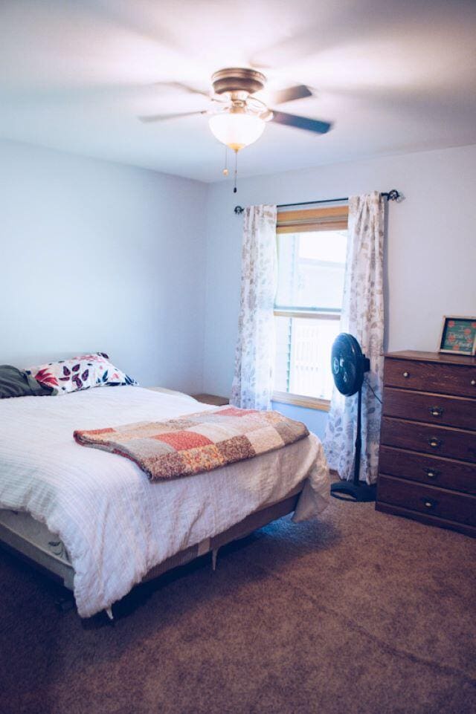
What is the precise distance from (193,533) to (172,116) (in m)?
2.23

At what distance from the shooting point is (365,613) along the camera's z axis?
7.43 feet

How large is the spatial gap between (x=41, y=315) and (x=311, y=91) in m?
2.45

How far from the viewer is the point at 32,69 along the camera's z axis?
7.88ft

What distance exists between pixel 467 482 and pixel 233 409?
142 cm

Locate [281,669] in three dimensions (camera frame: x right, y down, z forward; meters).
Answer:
(0.16, 1.15, 1.92)

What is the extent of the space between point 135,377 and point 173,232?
53.8 inches

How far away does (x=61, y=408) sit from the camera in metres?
3.20

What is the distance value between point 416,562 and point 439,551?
0.21 m

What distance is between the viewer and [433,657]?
2.01 m

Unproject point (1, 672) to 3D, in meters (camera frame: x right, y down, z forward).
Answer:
(-0.84, 1.12, 1.85)

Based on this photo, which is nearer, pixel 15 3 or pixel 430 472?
pixel 15 3

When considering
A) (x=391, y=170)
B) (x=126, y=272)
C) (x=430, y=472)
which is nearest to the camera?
(x=430, y=472)

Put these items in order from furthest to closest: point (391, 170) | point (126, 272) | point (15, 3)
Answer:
point (126, 272)
point (391, 170)
point (15, 3)

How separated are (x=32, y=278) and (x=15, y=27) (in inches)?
79.7

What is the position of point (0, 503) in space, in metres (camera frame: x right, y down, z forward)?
(-1.00, 0.62, 2.20)

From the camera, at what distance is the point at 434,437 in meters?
3.13

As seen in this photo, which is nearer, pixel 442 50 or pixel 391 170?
pixel 442 50

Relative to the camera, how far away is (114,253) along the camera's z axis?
169 inches

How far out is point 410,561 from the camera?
2.73 m

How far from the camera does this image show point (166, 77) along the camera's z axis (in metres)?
2.44

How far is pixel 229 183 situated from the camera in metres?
4.80
